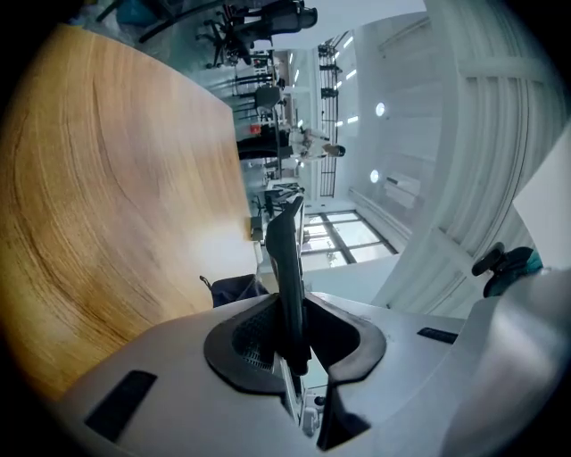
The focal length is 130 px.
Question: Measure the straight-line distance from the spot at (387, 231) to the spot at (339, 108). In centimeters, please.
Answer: 573.2

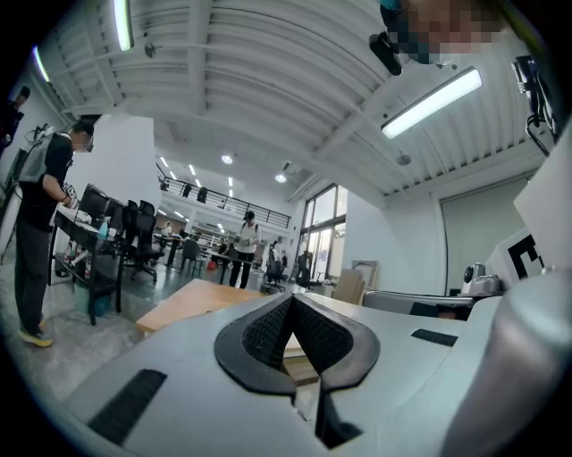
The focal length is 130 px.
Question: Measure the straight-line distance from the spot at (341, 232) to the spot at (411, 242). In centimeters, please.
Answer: 242.4

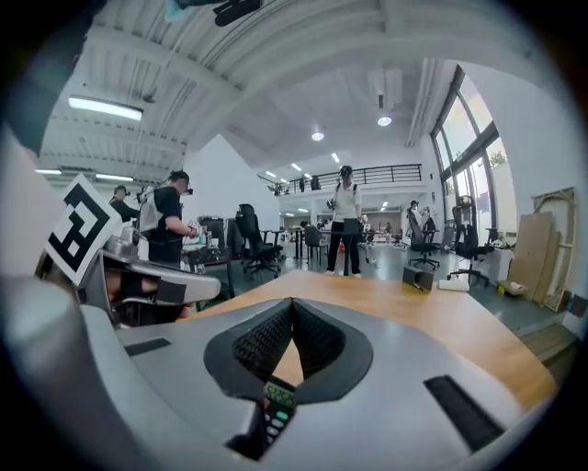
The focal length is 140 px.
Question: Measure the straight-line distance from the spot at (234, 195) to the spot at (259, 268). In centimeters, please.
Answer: 227.9

